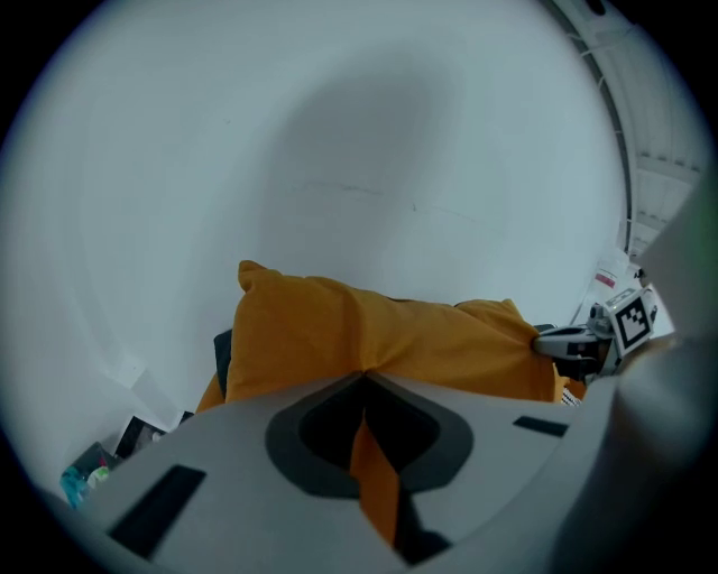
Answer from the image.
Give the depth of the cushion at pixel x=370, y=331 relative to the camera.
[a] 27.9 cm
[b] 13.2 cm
[b] 13.2 cm

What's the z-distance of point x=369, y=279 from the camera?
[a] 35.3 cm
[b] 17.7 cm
[a] 35.3 cm

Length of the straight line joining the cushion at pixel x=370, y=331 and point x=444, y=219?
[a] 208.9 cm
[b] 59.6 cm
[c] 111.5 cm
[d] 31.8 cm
[d] 31.8 cm

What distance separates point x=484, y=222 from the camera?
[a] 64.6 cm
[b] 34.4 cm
[b] 34.4 cm

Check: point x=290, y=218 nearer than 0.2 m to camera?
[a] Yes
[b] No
[b] No

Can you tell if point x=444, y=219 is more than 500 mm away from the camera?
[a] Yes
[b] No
[b] No

